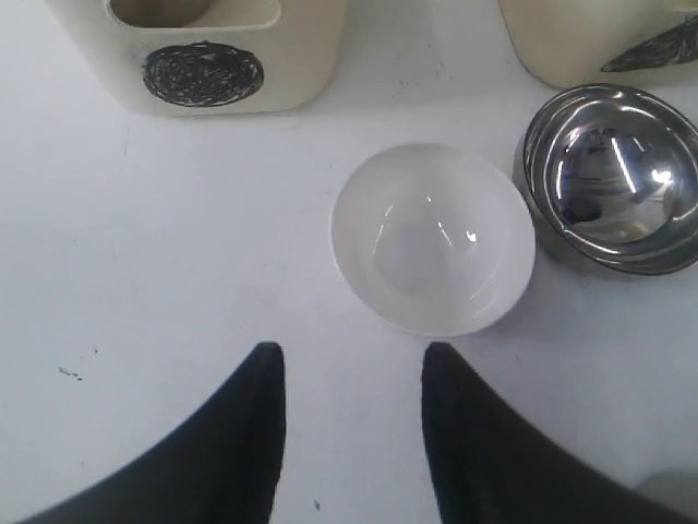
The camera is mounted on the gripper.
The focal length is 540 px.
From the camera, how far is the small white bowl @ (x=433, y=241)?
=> From the look of it, the small white bowl @ (x=433, y=241) is 34.1 cm from the camera.
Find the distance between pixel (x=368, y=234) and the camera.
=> Along the camera's viewing axis, pixel (x=368, y=234) is 33.7 cm out.
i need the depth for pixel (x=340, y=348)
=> The range from the camera to pixel (x=340, y=348) is 31.1 cm.
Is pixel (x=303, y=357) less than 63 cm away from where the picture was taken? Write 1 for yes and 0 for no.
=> 1
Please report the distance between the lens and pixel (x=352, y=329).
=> The estimated depth of pixel (x=352, y=329) from the camera is 31.6 cm.
